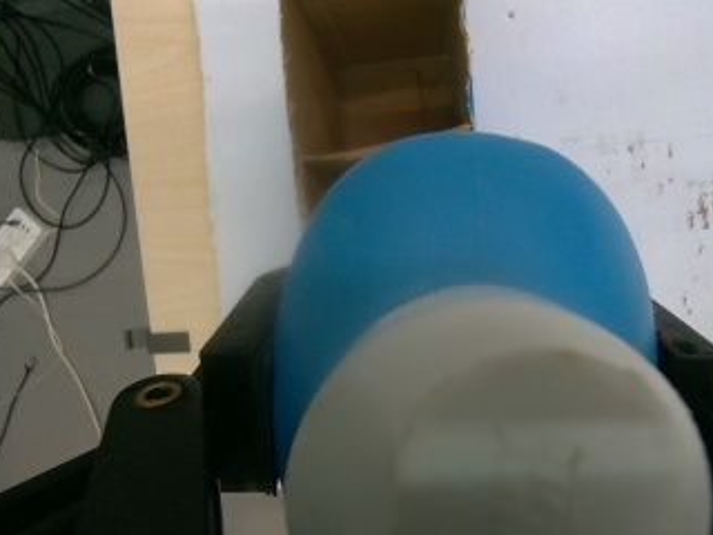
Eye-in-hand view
Q1. How far from the camera would you say the point at (30, 45) is?
A1. 1123 mm.

Q2. How far back from the lens is the point at (647, 141)?
A2. It's roughly 384 mm from the lens.

Q3. What distance separates the point at (165, 431) from the camera?
A3. Depth: 73 mm.

Q4. Does the camera see the point at (306, 105) at a greater distance than the point at (137, 371)?
A4. no

Q5. Depth reading at the point at (143, 203)?
A5. Depth: 487 mm.

Q6. How far off is the point at (134, 462) from whoever took this picture?
A6. About 67 mm from the camera.

Q7. Estimate the true distance between the point at (30, 45) and the point at (165, 431).
A7. Close to 1361 mm.

